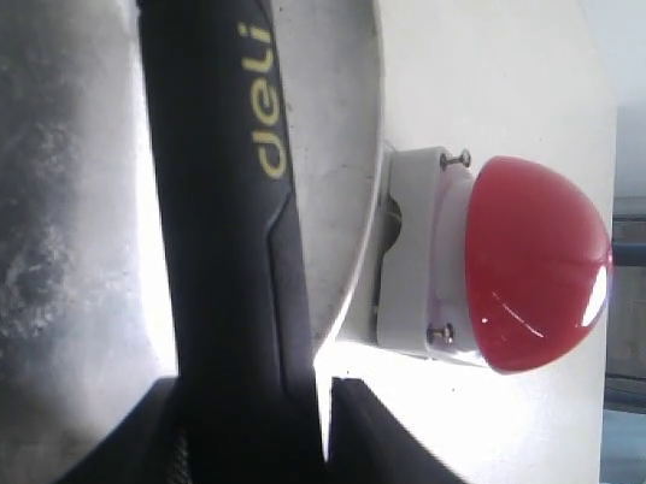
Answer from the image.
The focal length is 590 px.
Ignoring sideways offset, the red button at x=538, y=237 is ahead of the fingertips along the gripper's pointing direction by 0.108 m.
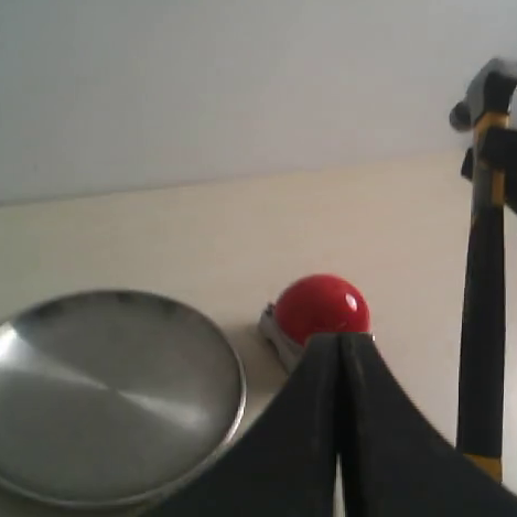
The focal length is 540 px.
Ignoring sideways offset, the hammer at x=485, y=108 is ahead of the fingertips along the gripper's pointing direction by 0.261 m.
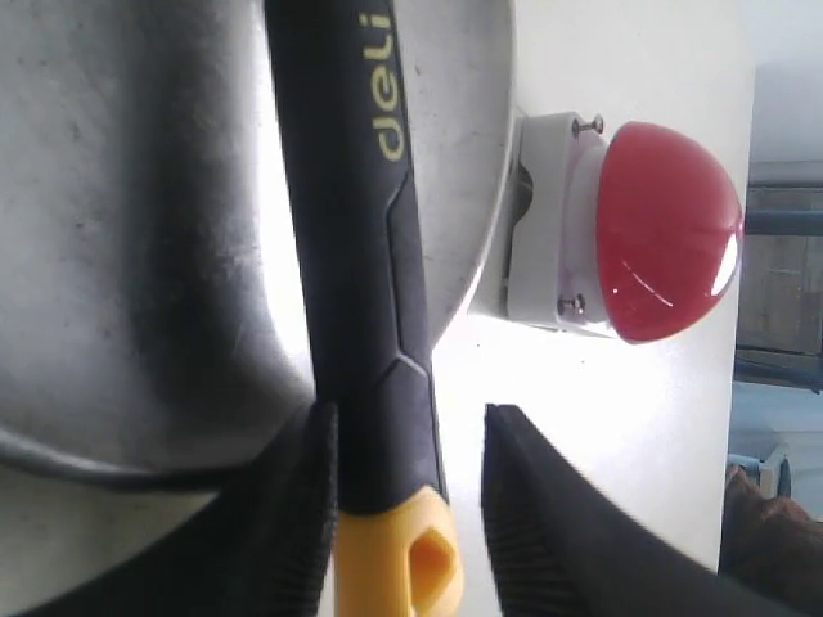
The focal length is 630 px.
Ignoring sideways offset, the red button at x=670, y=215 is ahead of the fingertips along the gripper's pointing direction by 0.123 m.
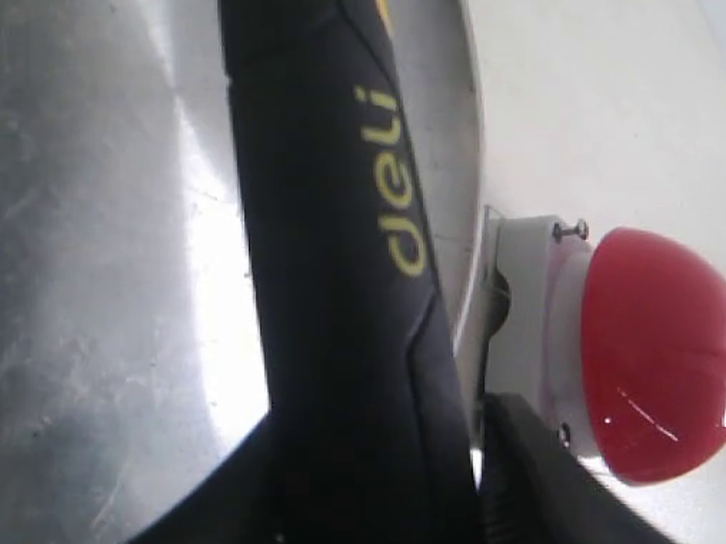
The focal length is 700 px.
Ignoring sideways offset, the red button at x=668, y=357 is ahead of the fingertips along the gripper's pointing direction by 0.096 m.
